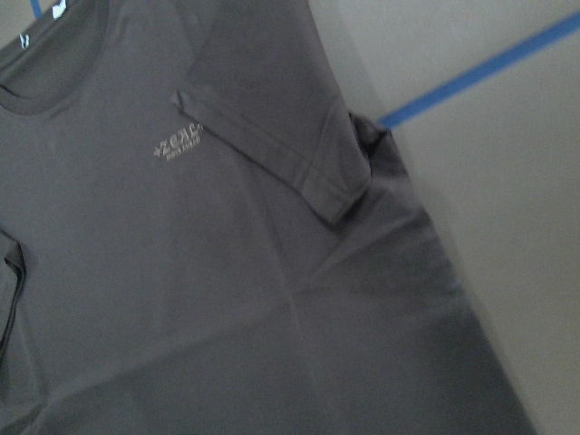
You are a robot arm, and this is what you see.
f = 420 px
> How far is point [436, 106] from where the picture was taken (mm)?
It's 257 mm away.
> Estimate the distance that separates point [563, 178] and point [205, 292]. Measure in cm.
About 24.7 cm, straight-line.
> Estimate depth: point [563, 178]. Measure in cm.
About 23.0 cm from the camera.
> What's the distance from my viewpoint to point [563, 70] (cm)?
Roughly 23.1 cm.
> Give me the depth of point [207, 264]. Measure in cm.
About 32.1 cm.
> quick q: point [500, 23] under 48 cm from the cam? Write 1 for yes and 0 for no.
1
